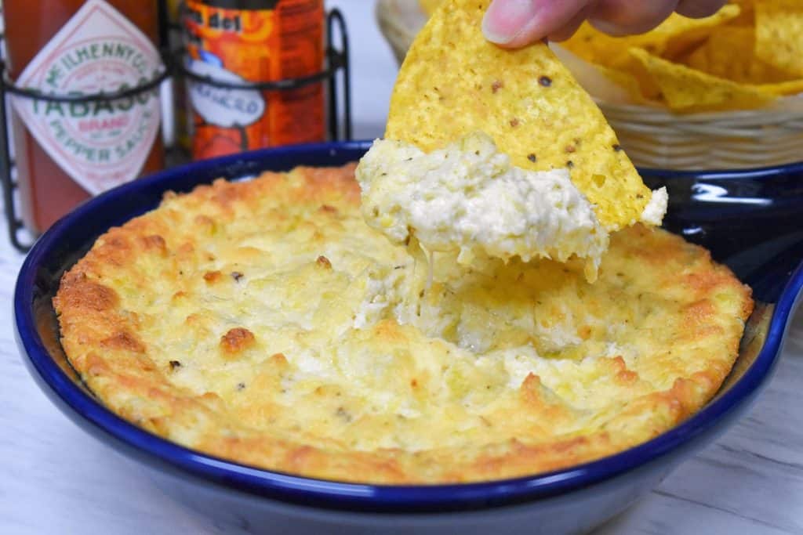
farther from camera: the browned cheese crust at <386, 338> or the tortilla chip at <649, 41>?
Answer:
the tortilla chip
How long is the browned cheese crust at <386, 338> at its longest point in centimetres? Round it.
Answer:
17 centimeters
